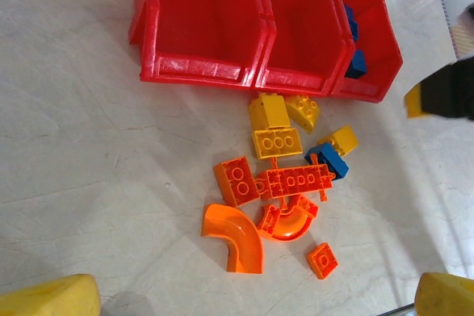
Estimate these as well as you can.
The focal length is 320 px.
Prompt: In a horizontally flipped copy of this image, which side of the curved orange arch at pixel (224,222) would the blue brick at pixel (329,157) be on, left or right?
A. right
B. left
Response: B.

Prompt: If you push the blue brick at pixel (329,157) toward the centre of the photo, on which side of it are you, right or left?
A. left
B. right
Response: B.

